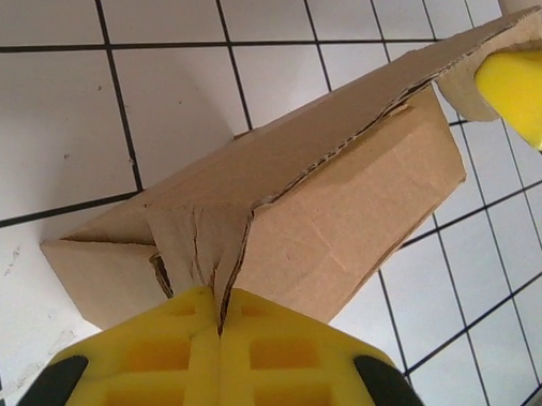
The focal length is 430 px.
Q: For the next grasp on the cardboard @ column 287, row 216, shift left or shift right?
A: I'm going with right.
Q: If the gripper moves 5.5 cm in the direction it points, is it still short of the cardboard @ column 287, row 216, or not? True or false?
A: False
